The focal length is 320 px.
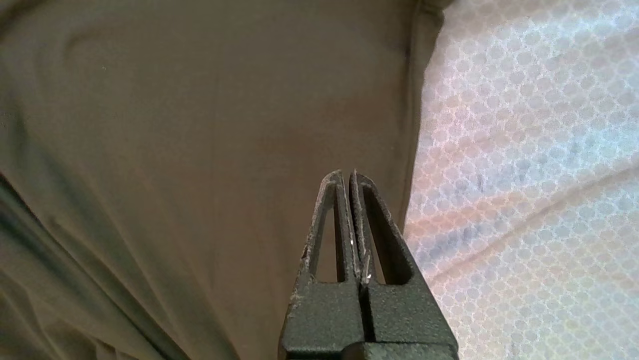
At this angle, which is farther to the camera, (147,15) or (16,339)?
(16,339)

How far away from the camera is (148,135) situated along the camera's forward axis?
18.1cm

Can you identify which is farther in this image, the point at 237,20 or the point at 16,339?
the point at 16,339

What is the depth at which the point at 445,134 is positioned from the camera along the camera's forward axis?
0.174 m

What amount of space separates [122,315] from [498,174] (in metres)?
0.250

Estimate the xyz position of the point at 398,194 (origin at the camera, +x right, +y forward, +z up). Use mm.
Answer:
(44, 183, -7)

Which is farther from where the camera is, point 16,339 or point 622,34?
point 16,339

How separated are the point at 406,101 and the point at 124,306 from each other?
217 mm

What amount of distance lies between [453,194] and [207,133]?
141 millimetres

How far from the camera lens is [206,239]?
7.52 inches

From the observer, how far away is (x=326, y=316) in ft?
0.228

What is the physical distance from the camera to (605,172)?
16.7 centimetres

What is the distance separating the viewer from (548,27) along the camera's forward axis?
152 millimetres

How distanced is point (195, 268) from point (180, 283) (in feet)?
0.050

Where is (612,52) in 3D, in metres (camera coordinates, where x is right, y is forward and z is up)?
(0.139, 0.152, 0.062)

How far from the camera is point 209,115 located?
6.84 inches

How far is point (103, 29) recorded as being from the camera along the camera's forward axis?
0.168 metres

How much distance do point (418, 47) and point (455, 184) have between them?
7.6 cm

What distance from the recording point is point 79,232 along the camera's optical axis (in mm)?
199

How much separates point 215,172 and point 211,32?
0.074m

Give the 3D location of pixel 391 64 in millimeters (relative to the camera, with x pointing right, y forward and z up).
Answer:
(36, 164, 59)
